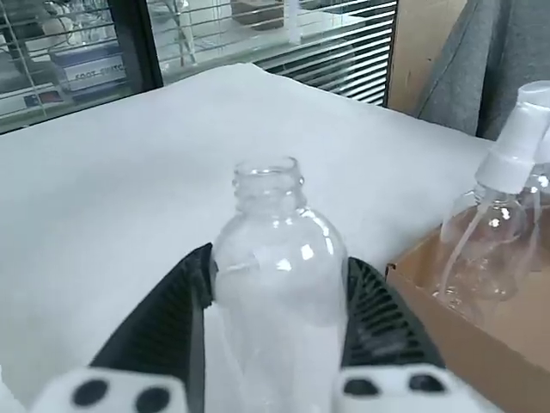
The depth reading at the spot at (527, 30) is 413 mm.
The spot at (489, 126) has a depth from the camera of 499 mm.
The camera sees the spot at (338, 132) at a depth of 530 mm.
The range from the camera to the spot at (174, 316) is 100 mm.
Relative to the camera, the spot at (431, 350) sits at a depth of 88 mm.
